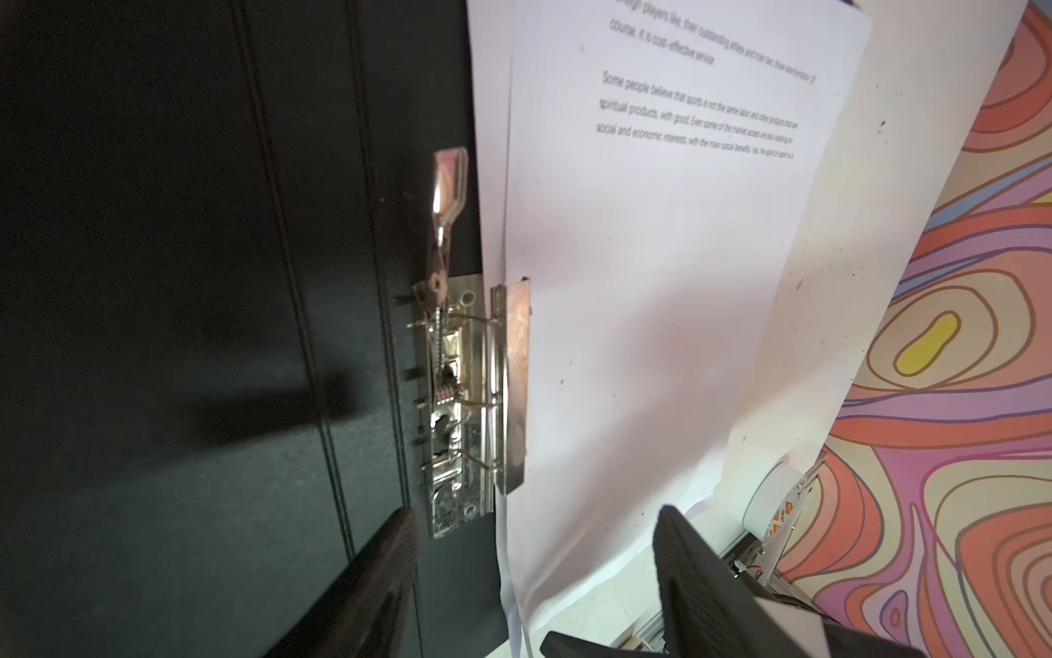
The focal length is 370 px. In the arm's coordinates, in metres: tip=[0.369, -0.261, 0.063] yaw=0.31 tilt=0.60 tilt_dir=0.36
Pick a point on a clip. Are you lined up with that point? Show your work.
Clip: at (473, 387)
Spot straight below the gripper: (449, 428)
Gap right in the image ≈ 0.008 m
Gap up in the image ≈ 0.015 m
Image right, in the arm's axes = (cos(yaw), sin(yaw)) = (cos(0.31), sin(0.31)) = (0.952, 0.305)
Image up, in the arm's axes = (-sin(yaw), cos(yaw)) = (-0.305, 0.952)
Move = gap right · image right + gap up · image up = 0.008 · (0.952, 0.305) + 0.015 · (-0.305, 0.952) = (0.003, 0.017) m
Goal = tip + move = (0.369, -0.261) + (0.003, 0.017) = (0.372, -0.244) m
Length of the move = √(0.003² + 0.017²) = 0.017 m
Lined up (within 0.02 m)? 0.017 < 0.02, so yes
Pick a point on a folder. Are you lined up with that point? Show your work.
Folder: at (199, 285)
Spot straight below the gripper: (449, 428)
Gap right in the image ≈ -0.051 m
Gap up in the image ≈ 0.060 m
Image right, in the arm's axes = (cos(yaw), sin(yaw)) = (cos(0.31), sin(0.31)) = (0.952, 0.305)
Image up, in the arm's axes = (-sin(yaw), cos(yaw)) = (-0.305, 0.952)
Move = gap right · image right + gap up · image up = -0.051 · (0.952, 0.305) + 0.060 · (-0.305, 0.952) = (-0.067, 0.042) m
Goal = tip + move = (0.369, -0.261) + (-0.067, 0.042) = (0.302, -0.219) m
Length of the move = √((-0.067)² + 0.042²) = 0.079 m
Lined up (within 0.02 m)? 0.079 ≥ 0.02, so no
